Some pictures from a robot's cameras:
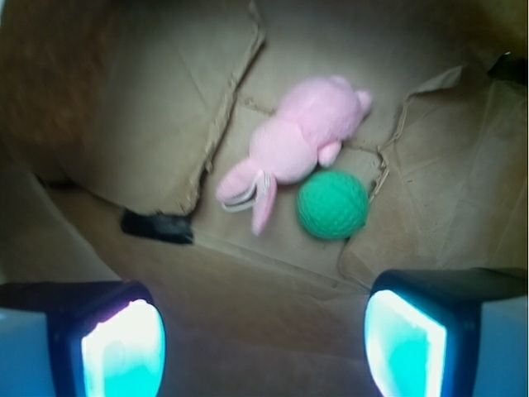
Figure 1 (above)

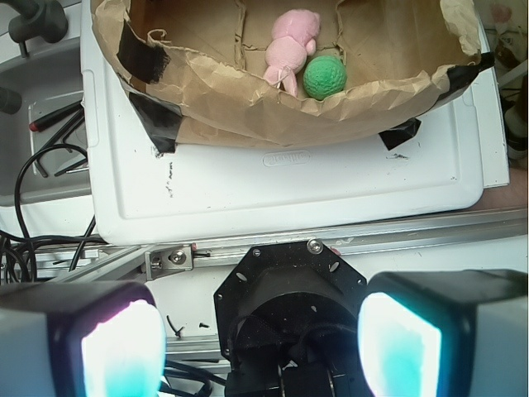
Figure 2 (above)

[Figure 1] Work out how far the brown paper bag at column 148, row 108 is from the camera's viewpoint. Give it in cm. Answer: 17.8 centimetres.
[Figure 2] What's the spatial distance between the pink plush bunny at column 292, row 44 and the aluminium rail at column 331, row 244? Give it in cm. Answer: 19.9 centimetres.
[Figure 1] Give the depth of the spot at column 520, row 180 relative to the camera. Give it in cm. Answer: 13.2 centimetres.
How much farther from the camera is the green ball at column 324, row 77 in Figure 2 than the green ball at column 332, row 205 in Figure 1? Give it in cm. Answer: 10.6 centimetres.
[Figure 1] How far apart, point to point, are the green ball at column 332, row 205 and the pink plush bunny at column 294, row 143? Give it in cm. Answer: 3.8 centimetres.
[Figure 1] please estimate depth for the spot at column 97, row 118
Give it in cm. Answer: 18.1 centimetres.
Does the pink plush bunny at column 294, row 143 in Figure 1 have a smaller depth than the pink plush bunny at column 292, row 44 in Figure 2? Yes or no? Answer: Yes.
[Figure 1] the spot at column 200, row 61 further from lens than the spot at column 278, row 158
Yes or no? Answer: Yes.
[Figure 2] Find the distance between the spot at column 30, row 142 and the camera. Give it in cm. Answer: 34.1 centimetres.
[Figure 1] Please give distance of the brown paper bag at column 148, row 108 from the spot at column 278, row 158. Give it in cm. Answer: 9.9 centimetres.
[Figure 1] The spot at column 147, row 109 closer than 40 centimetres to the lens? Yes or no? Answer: Yes.
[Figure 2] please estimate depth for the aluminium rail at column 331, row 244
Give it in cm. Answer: 28.7 centimetres.
